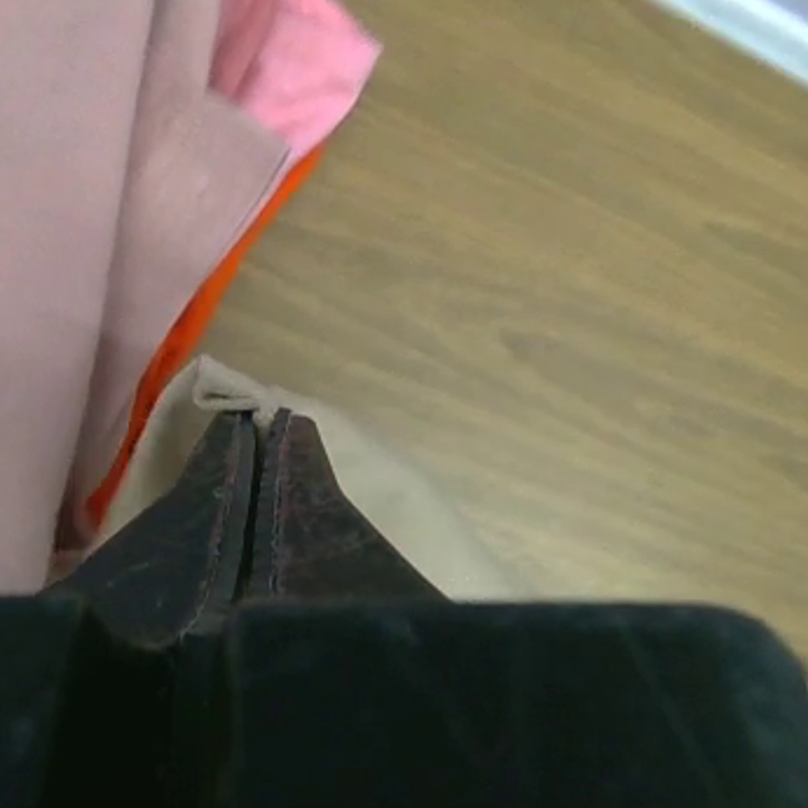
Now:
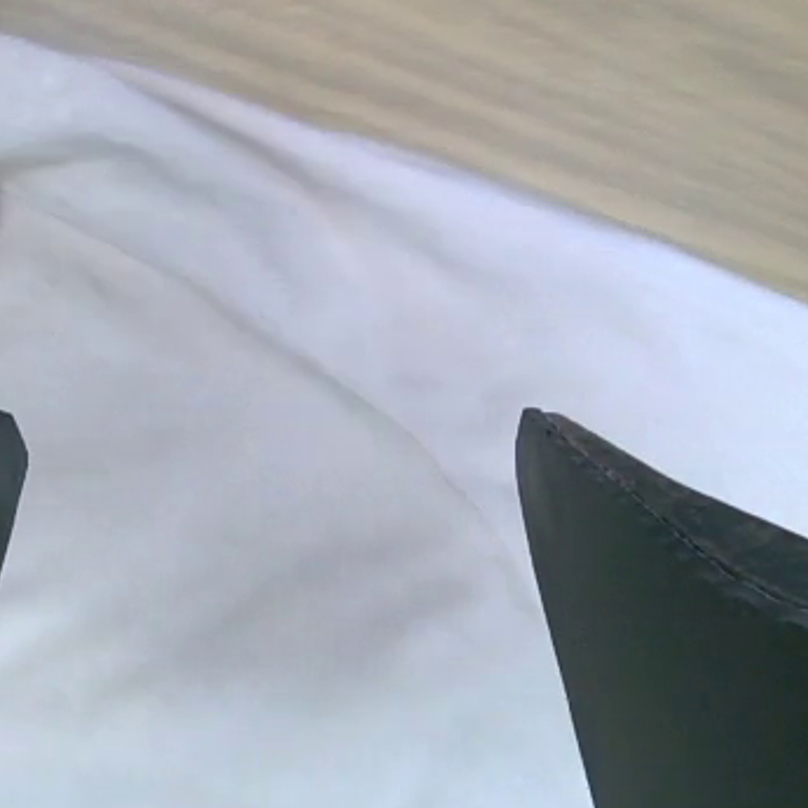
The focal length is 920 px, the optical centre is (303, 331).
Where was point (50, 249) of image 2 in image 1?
hidden
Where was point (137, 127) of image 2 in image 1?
hidden
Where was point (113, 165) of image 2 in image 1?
hidden
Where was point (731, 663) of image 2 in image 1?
on the gripper
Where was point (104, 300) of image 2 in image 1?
hidden
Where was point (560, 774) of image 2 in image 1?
out of view
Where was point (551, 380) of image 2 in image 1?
hidden
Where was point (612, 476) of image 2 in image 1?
on the gripper
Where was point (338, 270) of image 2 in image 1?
hidden
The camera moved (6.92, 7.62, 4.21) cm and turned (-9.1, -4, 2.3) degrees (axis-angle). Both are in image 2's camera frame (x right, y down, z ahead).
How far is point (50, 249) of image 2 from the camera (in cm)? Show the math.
Same point in image 1: hidden, so can't triangulate
Depth ≈ 25.5 cm
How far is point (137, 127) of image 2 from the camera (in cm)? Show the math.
Same point in image 1: hidden, so can't triangulate
Depth ≈ 25.6 cm
